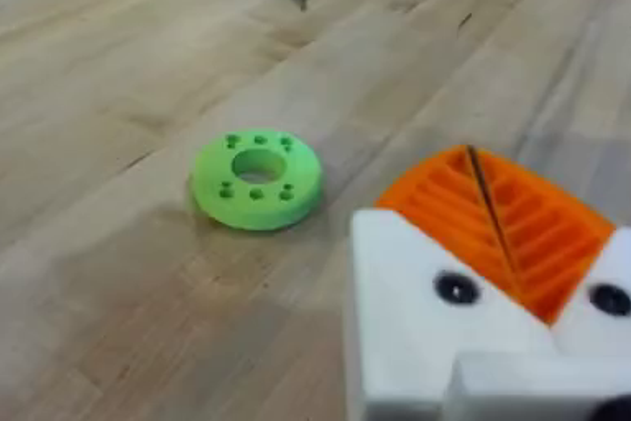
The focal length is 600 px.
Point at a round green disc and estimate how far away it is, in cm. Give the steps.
Pixel: (255, 170)
Endpoints: (191, 179), (319, 179)
Size in pixels = 319 - 191 = 128 px
True size ≈ 8.5 cm
Distance = focal length * true size / size in pixels = 600 * 8.5 / 128 = 39.8 cm
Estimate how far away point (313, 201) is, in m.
0.401
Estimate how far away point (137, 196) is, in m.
0.402
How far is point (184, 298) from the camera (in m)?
0.341
